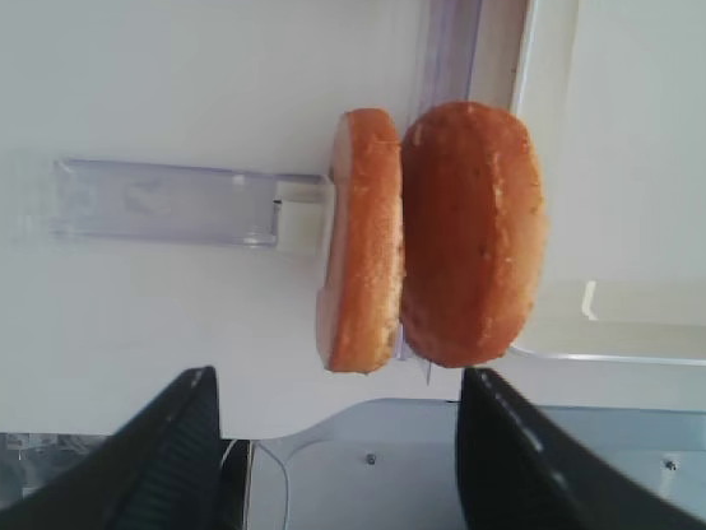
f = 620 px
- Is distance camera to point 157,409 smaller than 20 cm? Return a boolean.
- true
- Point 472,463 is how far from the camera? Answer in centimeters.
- Looks like 11.0 cm.
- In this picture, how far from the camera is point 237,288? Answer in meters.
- Approximately 0.278 m.
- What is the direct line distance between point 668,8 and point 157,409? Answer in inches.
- I'd say 10.8 in.
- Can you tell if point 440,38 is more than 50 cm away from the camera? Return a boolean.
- false
